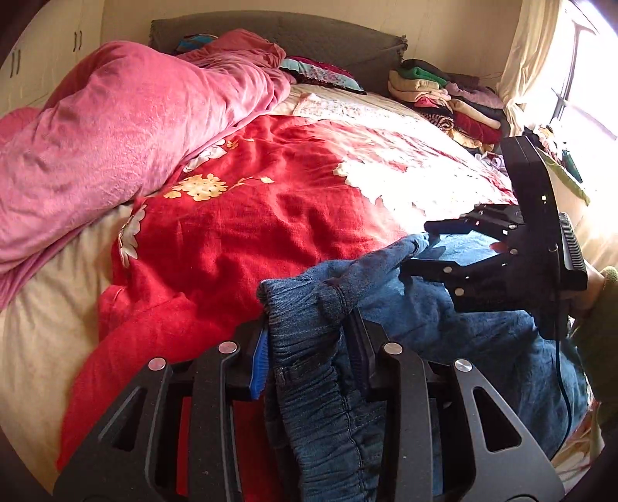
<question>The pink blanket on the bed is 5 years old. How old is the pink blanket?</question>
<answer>The pink blanket is 5 years old.</answer>
<question>In this picture, how far from the camera is the spot at pixel column 255, row 375, in mm?</question>
<answer>70</answer>
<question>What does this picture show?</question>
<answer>It shows two black gripper devices handling a blue denim garment on a bed covered with red floral fabric and a pink blanket.</answer>
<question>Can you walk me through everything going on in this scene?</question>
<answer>A black two-jawed gripper in the foreground is at a piece of blue denim clothing spread over a bed, while a second black device held by a person reaches in from the right. The bed has red floral fabric and a bunched-up pink blanket on it, with a stack of folded clothes near the far corner. Bright light comes in from a curtained window on the right.</answer>
<question>What's the camera depth reading for the spot at pixel column 144, row 218, in mm?</question>
<answer>177</answer>
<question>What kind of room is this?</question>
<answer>A bedroom.</answer>
